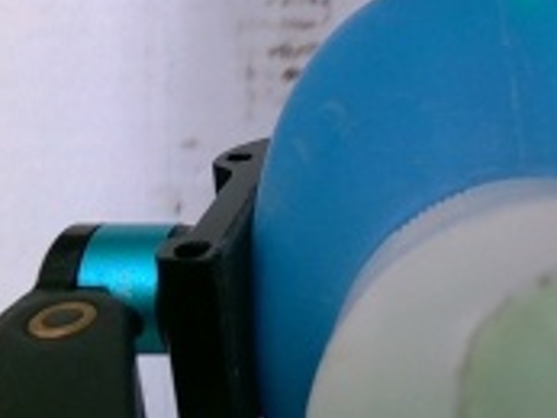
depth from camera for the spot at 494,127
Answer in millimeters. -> 78
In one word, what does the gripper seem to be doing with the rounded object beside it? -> Grasping
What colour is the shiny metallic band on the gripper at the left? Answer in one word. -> Teal
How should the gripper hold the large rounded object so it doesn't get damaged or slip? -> Gently but firmly
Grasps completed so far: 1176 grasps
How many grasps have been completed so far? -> 1176 grasps
